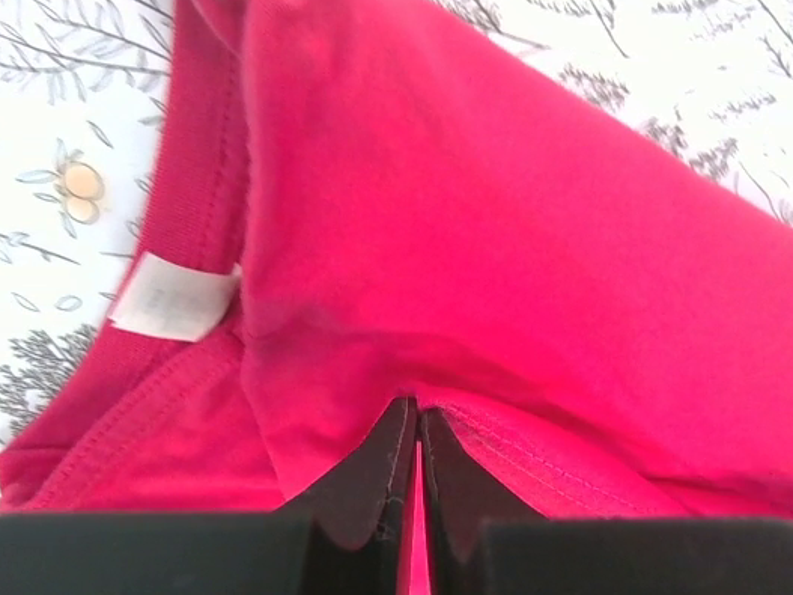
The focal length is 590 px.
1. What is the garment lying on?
It is lying on a white surface printed with leaves and branches.
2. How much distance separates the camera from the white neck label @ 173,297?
152 mm
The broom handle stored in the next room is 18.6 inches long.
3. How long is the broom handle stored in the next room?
18.6 inches
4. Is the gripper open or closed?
Closed, or very nearly closed
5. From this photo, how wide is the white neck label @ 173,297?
26 mm
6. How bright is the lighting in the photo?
Bright, with some washed-out areas
